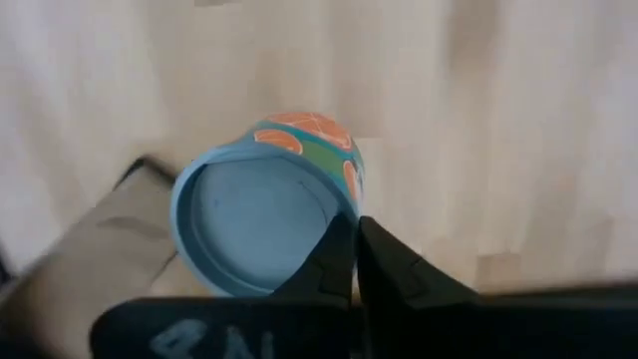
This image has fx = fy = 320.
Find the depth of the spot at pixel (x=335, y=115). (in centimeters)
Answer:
Roughly 27.5 cm.
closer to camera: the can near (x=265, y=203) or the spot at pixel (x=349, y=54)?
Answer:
The can near (x=265, y=203).
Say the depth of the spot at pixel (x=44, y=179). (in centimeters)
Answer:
Roughly 27.8 cm.
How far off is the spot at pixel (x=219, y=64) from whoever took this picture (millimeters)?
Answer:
Roughly 256 mm.
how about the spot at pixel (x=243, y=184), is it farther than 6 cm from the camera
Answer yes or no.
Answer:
Yes.
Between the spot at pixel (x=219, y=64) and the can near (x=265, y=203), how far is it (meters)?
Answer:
Roughly 0.190 m.
